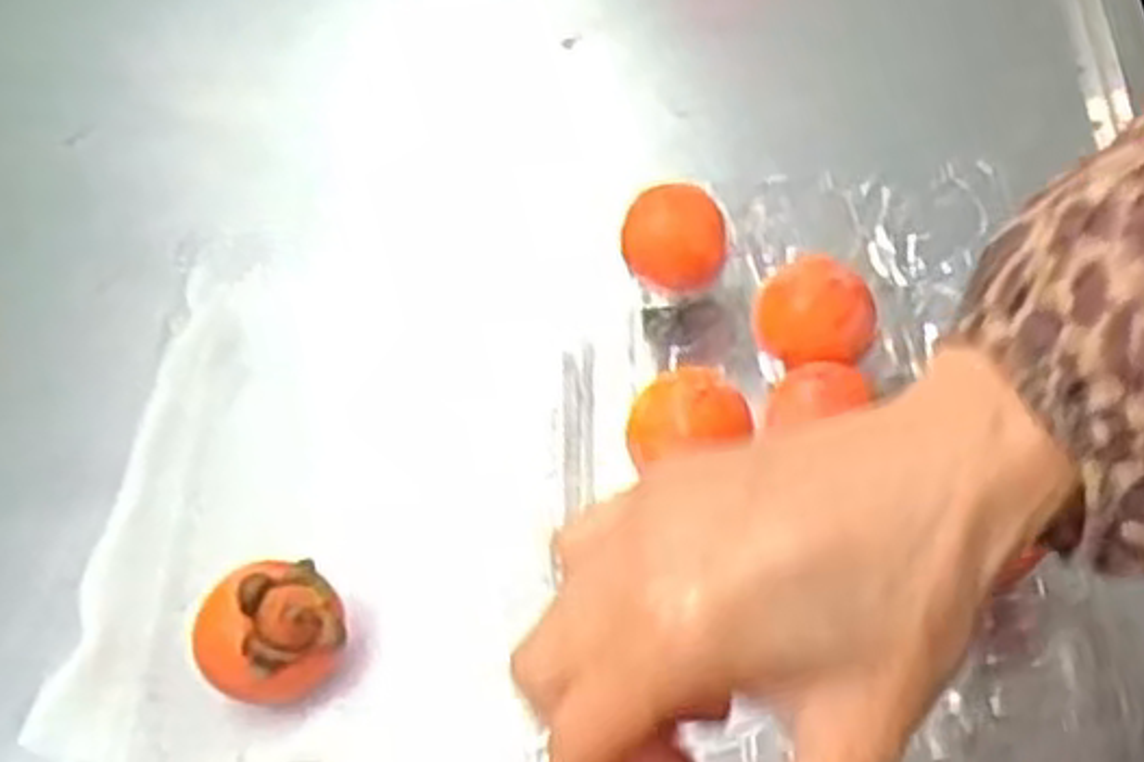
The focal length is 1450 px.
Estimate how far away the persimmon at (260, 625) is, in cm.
43.2
